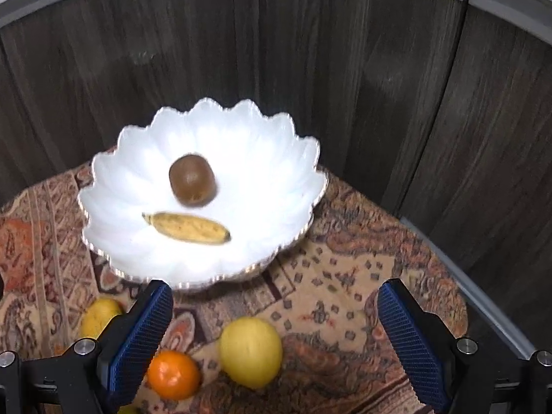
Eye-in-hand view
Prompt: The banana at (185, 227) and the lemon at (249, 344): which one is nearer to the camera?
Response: That's the lemon.

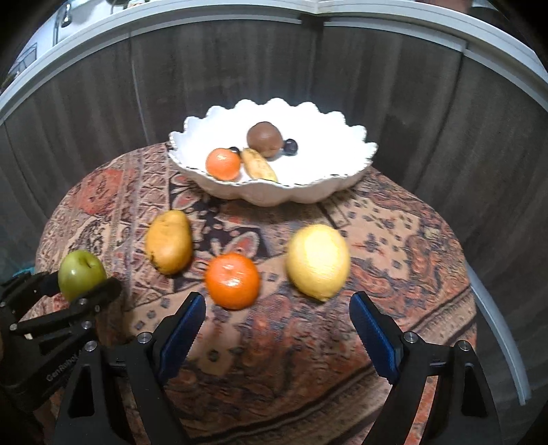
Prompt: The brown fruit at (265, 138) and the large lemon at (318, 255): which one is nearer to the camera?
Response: That's the large lemon.

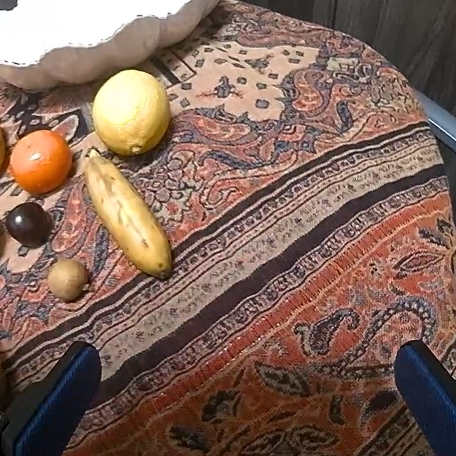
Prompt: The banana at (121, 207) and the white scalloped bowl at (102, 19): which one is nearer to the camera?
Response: That's the banana.

